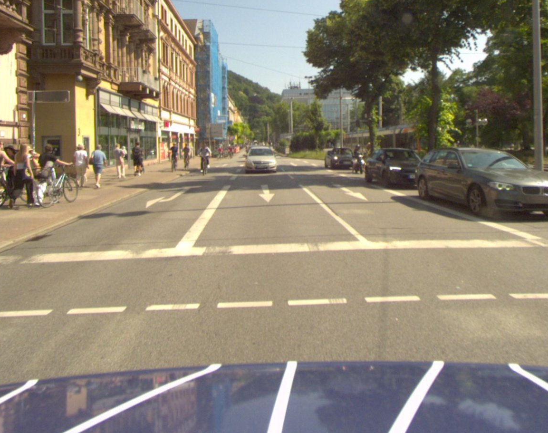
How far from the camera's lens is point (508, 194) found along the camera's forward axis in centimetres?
831

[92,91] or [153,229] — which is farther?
[92,91]

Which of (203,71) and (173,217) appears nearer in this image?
(173,217)

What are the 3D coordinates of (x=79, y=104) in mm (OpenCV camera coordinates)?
(-9310, -5382, 20617)

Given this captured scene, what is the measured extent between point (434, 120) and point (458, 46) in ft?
15.0

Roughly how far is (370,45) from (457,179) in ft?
45.1

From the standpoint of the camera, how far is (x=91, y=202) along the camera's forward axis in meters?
13.4

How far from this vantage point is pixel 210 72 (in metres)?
62.9

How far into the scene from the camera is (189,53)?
51082 mm

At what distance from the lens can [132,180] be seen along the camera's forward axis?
21055mm

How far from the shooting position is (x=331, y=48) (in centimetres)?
2722

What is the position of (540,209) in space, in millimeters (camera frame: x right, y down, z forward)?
(5099, -128, 8118)

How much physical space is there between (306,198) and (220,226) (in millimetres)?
4401

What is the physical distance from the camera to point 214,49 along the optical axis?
64951mm

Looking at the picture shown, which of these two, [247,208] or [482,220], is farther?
[247,208]

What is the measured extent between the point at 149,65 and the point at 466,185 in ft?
105

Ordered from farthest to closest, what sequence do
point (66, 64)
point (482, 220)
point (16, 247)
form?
point (66, 64) → point (482, 220) → point (16, 247)

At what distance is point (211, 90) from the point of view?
63216 millimetres

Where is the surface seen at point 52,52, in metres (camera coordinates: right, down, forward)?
(-10.12, -7.54, 19.38)

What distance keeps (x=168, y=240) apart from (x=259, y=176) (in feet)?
47.9

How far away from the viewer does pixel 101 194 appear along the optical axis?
15436 millimetres

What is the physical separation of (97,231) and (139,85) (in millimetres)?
19528

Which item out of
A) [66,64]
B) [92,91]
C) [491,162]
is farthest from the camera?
[92,91]
